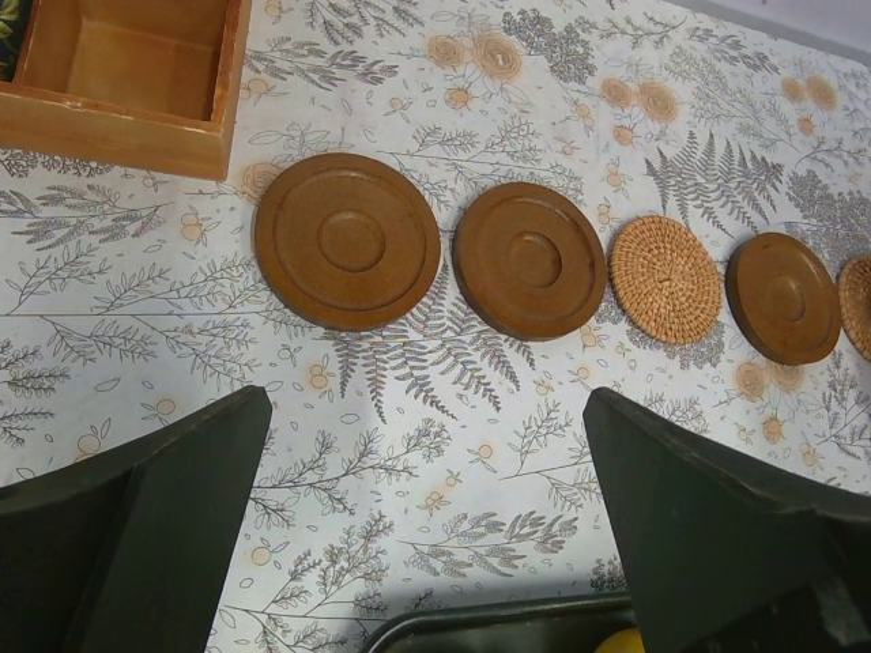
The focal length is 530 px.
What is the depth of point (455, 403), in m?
0.317
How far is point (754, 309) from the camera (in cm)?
40.0
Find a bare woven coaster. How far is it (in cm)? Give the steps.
Pixel: (663, 272)
Edge pixels: (619, 233), (712, 326)
Span in the image = √((712 - 619)² + (326 - 233)²) = 132 px
Actual span ≈ 9.9 cm
Distance = focal length · actual span / span in the image = 530 · 9.9 / 132 = 39.8 cm
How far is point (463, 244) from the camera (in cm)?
33.4
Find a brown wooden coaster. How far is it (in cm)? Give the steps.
Pixel: (346, 231)
Edge pixels: (255, 242), (438, 242)
Span in the image = 438 - 255 = 183 px
Actual span ≈ 10.8 cm
Distance = focal length · actual span / span in the image = 530 · 10.8 / 183 = 31.3 cm
